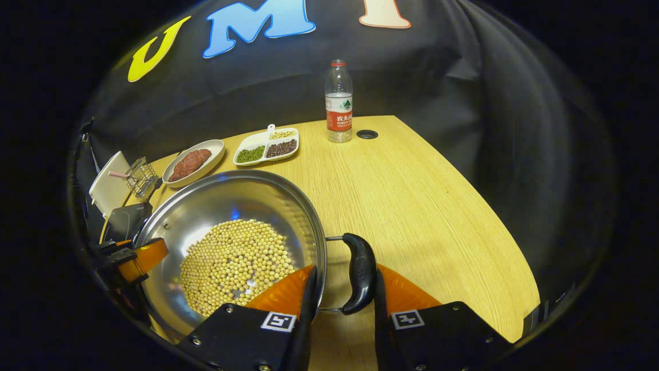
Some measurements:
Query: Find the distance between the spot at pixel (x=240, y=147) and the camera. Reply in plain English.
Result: Along the camera's viewing axis, the spot at pixel (x=240, y=147) is 43.6 centimetres out.
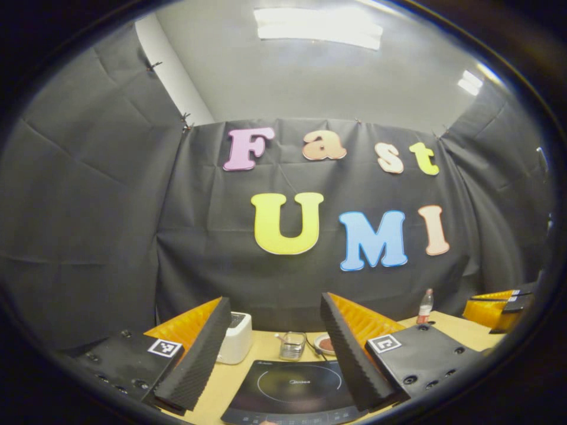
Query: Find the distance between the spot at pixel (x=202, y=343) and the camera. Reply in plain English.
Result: Along the camera's viewing axis, the spot at pixel (x=202, y=343) is 7.0 centimetres out.
